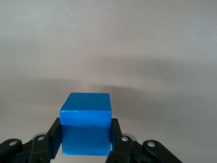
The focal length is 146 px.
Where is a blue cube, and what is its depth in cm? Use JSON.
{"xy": [85, 123], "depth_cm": 13.2}
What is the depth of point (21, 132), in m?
0.30
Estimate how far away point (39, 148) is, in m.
0.10
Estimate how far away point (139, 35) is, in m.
0.24
